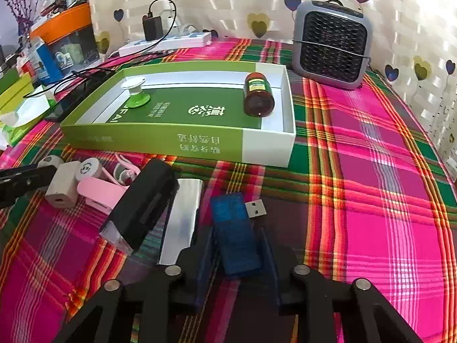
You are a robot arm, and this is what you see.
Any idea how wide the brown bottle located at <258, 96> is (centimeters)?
about 2.7 cm
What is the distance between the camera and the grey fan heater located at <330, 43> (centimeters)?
about 21.7 cm
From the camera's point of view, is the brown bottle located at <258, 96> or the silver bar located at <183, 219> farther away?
the brown bottle
